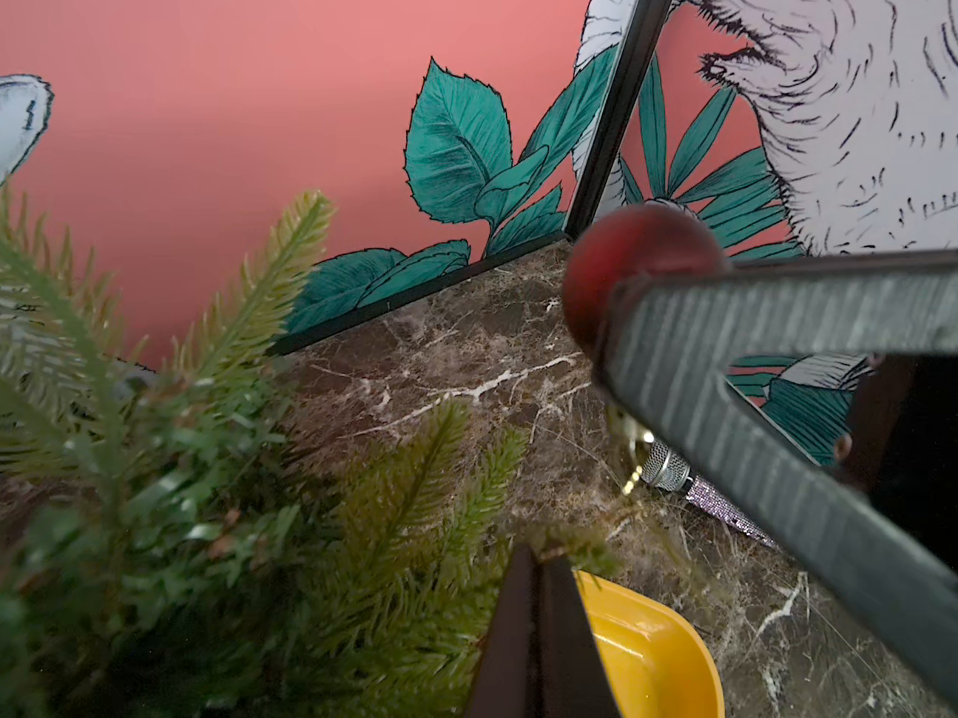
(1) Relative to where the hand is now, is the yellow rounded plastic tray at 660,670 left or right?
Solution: That's right.
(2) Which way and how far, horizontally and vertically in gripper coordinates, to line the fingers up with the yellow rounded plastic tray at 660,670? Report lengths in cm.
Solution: Move 10 cm right and 34 cm down.
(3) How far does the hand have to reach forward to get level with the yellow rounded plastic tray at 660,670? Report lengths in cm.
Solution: 16 cm more.
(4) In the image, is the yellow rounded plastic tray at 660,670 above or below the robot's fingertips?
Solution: The yellow rounded plastic tray at 660,670 appears below the robot's fingertips in the image.
